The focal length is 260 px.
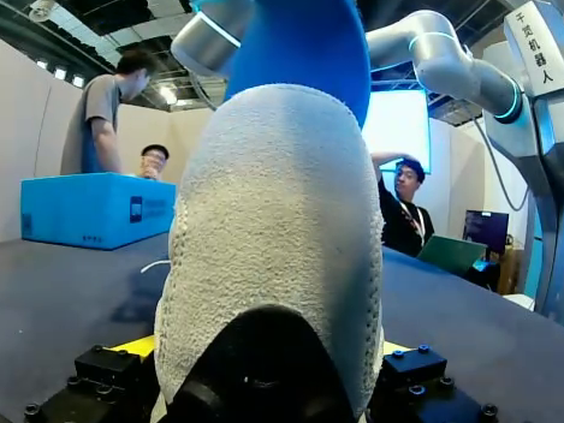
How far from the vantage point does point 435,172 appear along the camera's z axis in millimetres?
2195

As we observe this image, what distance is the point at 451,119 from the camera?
10.057ft

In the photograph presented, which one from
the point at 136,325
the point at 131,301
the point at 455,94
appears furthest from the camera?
the point at 455,94

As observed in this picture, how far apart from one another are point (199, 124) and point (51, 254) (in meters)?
2.530

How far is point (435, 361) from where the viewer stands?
0.060 meters

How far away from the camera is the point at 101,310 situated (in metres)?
0.165

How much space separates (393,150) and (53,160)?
2610 mm

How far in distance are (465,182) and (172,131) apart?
128.24 inches

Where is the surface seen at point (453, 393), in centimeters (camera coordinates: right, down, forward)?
(5.0, 4.9, 4.5)

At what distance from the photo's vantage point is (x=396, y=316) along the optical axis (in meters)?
0.218

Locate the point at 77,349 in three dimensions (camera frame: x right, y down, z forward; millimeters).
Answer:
(-131, 85, 105)

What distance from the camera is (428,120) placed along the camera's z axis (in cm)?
159.4

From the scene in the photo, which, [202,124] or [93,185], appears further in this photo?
[202,124]

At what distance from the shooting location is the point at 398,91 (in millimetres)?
1685

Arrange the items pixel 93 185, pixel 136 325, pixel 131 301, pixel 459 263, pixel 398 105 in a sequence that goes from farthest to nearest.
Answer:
pixel 398 105
pixel 459 263
pixel 93 185
pixel 131 301
pixel 136 325

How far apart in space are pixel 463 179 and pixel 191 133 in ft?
9.746

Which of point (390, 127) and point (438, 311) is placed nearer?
point (438, 311)

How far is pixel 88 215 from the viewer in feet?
1.216

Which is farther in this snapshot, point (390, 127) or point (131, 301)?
point (390, 127)

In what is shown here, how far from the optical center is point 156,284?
255mm

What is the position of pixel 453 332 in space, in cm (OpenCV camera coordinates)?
(16.3, 10.5, 17.6)

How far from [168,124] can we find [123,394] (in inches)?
118.10

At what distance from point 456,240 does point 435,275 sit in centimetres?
62.3
